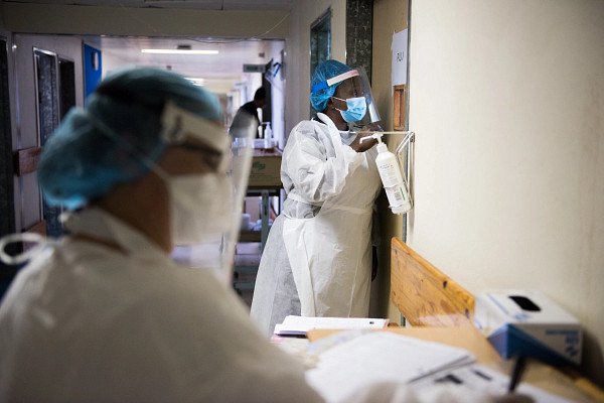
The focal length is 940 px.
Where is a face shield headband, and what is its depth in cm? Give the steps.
Position in the image: (334, 81)
Opposite edges: (310, 90), (357, 71)
Apparent span = √((357 - 310)² + (90 - 71)²) = 51 px
Physical span ≈ 15.2 cm
Depth = focal length × physical span / apparent span = 940 × 15.2 / 51 = 280.2 cm
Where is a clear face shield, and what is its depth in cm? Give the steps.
Position in the image: (212, 200)
Opposite edges: (210, 122), (220, 279)
Apparent span = √((220 - 210)² + (279 - 122)²) = 157 px
Physical span ≈ 25.4 cm
Depth = focal length × physical span / apparent span = 940 × 25.4 / 157 = 152.1 cm
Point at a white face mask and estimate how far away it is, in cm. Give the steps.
Position in the image: (199, 207)
Opposite edges: (193, 244), (204, 173)
Apparent span = √((204 - 193)² + (244 - 173)²) = 72 px
Physical span ≈ 11.2 cm
Depth = focal length × physical span / apparent span = 940 × 11.2 / 72 = 146.2 cm
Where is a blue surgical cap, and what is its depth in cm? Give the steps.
Position in the image: (116, 134)
Opposite edges: (43, 188), (186, 80)
Apparent span = √((186 - 43)² + (188 - 80)²) = 179 px
Physical span ≈ 26.4 cm
Depth = focal length × physical span / apparent span = 940 × 26.4 / 179 = 138.6 cm
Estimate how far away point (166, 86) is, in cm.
141.6
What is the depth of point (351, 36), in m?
3.182
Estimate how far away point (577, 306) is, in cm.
157.4
